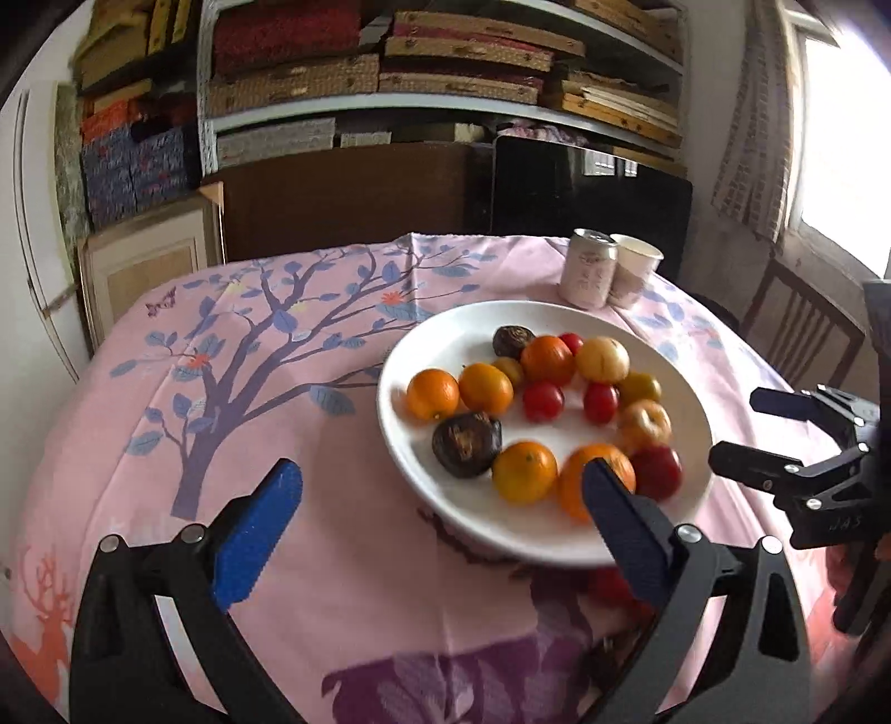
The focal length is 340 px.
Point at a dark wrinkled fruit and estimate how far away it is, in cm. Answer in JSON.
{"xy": [465, 441], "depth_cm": 19.8}
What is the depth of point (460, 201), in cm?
102.6
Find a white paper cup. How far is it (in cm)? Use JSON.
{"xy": [639, 257], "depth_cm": 35.0}
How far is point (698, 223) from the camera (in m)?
1.132
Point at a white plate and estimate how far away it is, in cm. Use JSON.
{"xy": [456, 338], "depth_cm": 29.7}
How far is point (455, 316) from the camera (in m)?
0.303
